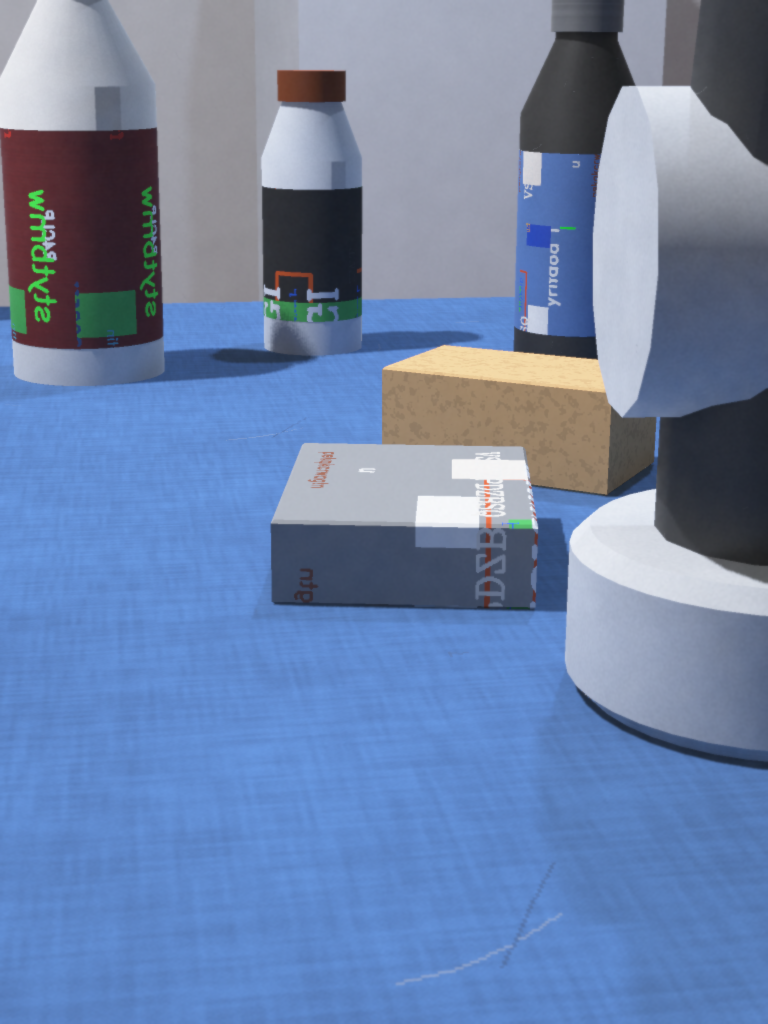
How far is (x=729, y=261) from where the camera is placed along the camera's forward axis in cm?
28.7

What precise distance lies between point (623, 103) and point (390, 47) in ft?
6.027

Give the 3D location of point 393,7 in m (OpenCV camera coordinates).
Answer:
(0.012, -0.648, 2.064)

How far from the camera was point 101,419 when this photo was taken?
1.933 ft

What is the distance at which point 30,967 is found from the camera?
9.39 inches

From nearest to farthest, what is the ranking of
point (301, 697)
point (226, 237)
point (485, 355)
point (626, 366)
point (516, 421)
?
1. point (626, 366)
2. point (301, 697)
3. point (516, 421)
4. point (485, 355)
5. point (226, 237)

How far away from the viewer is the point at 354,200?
70.6cm

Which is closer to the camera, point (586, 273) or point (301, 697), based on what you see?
point (301, 697)

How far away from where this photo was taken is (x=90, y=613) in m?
0.388

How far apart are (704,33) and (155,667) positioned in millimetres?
174

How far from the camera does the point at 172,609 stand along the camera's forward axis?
0.391 m

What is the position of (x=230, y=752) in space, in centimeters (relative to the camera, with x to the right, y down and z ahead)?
(-3.0, 4.7, 31.2)

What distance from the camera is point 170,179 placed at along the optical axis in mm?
3200

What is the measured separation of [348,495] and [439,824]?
142mm

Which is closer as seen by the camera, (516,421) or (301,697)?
(301,697)

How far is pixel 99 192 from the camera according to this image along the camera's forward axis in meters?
0.628

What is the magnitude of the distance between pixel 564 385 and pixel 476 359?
0.158ft

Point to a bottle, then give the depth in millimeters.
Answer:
[565,178], 661 millimeters
